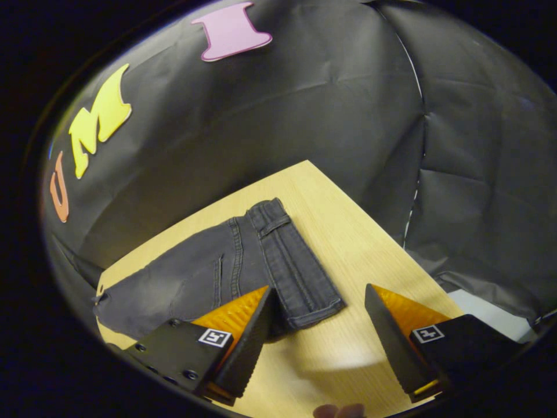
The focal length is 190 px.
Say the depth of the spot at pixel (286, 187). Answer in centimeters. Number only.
36.0
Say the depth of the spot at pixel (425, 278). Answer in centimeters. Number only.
11.3
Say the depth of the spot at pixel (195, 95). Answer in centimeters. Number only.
31.2
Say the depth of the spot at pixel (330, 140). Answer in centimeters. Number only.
42.6
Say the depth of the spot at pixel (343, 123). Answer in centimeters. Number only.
39.9
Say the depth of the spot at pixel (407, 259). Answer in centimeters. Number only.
13.8
